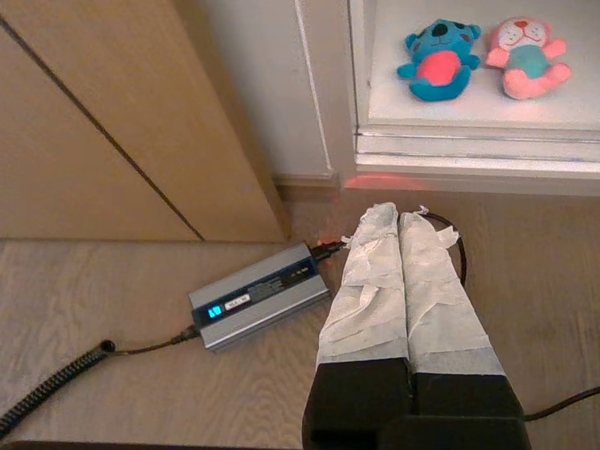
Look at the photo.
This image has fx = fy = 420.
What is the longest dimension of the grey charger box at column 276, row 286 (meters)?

Around 0.222 m

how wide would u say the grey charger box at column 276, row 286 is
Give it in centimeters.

Around 10.8 cm

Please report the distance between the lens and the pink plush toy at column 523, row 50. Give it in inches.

Around 30.9 in

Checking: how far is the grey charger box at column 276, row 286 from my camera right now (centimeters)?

Around 72.4 cm

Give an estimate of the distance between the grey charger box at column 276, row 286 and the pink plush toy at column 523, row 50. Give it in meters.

Around 0.627 m

